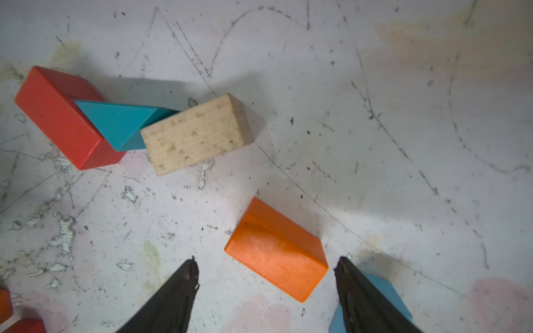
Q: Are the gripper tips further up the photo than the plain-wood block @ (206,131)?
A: no
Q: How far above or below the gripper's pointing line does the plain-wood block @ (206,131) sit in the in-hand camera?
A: up: 5.5 cm
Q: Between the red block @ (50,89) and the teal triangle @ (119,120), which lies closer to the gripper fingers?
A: the teal triangle
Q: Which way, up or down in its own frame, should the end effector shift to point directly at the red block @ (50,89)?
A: up
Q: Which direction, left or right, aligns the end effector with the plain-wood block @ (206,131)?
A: left
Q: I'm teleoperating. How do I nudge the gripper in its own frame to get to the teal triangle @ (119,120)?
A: left: 8.9 cm; up: 5.9 cm; forward: 4.9 cm
